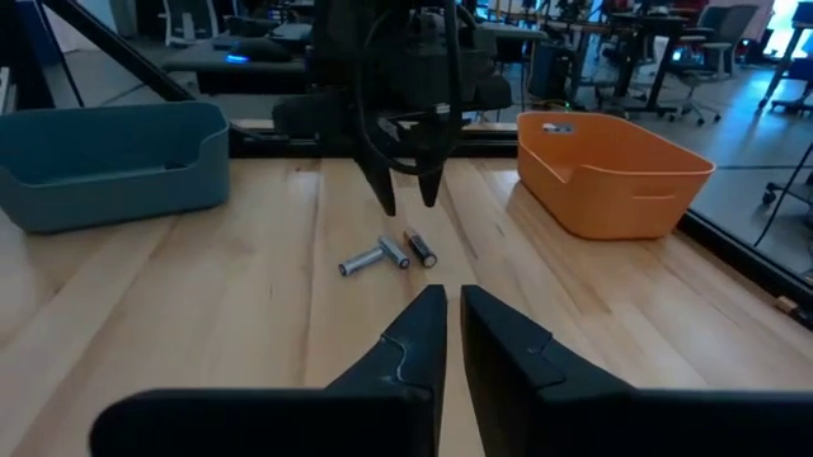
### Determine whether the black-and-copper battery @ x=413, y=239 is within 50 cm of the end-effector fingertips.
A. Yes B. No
A

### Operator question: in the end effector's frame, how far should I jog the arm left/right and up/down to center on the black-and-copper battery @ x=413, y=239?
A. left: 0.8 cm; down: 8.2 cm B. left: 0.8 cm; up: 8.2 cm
A

